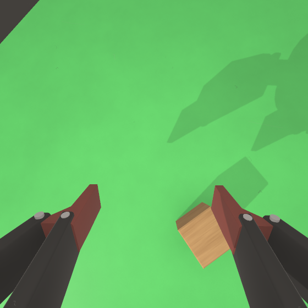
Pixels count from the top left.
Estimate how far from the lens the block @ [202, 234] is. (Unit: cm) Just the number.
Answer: 13.1
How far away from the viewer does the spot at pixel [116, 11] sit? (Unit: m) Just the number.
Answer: 0.228
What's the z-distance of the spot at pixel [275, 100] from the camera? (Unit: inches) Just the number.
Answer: 7.2
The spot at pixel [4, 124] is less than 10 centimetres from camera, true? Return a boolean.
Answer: False
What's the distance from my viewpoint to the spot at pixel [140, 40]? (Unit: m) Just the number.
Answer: 0.215
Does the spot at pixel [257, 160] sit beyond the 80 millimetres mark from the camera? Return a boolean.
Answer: True
